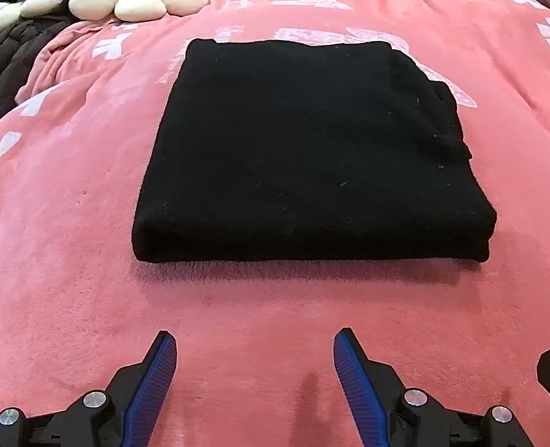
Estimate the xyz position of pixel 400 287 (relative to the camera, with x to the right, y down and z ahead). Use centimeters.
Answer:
(6.8, 3.3, 15.6)

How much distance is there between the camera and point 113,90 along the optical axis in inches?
13.18

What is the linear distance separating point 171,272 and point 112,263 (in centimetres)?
4.1

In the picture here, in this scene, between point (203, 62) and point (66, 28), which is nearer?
point (203, 62)

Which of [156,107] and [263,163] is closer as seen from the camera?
[263,163]

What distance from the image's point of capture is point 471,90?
324 millimetres

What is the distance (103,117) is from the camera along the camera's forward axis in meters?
0.28

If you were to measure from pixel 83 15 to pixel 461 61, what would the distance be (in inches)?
36.07

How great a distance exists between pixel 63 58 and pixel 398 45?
2.355 ft

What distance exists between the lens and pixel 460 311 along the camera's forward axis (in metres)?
0.15

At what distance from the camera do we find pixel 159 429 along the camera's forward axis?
11.6 centimetres

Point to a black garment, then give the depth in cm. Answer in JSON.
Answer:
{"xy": [306, 156], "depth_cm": 16.0}

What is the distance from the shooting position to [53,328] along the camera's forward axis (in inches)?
5.71

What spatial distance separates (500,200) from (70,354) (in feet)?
1.00

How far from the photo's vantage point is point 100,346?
139 mm

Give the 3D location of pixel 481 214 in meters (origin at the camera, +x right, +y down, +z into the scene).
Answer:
(0.106, -0.007, 0.135)

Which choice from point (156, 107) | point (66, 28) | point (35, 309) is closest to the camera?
point (35, 309)

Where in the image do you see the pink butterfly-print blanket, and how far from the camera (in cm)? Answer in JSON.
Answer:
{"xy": [52, 232], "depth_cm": 18.8}

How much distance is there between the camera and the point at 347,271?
0.16 meters
